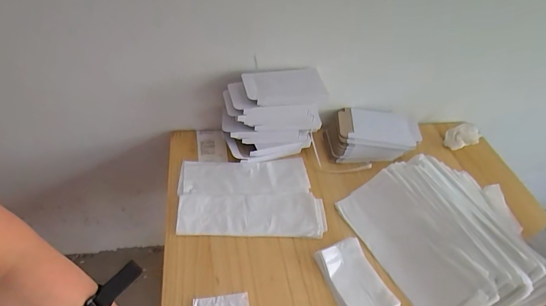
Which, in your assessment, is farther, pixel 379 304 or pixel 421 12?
pixel 379 304

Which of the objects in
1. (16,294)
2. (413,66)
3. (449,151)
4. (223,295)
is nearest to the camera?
(16,294)

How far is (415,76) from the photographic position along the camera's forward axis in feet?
2.16

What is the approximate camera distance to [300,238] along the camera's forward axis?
1.882 ft

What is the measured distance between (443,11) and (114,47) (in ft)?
1.72

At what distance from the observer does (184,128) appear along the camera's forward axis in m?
0.73

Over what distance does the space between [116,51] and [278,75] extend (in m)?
0.29

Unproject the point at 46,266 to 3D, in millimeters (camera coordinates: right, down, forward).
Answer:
(-192, 97, 279)

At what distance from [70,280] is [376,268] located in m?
0.45

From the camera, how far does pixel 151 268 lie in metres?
1.01

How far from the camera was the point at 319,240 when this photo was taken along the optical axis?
57.6cm

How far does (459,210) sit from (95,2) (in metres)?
0.70

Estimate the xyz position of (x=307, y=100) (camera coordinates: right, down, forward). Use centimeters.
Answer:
(6.5, -9.8, 60.7)

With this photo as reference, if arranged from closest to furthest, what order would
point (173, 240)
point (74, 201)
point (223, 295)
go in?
point (223, 295)
point (173, 240)
point (74, 201)

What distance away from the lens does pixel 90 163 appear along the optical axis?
0.78 m

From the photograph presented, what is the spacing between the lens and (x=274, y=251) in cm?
55.5

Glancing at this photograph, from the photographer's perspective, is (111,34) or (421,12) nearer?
(421,12)

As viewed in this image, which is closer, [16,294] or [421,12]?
[16,294]

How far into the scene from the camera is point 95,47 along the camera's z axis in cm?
58.2

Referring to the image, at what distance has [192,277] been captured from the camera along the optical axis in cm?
50.9

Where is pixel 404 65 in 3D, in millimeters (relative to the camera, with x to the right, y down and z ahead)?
(247, -165, 615)

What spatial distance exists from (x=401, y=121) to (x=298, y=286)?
47.3cm

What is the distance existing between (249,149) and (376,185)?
0.26 m
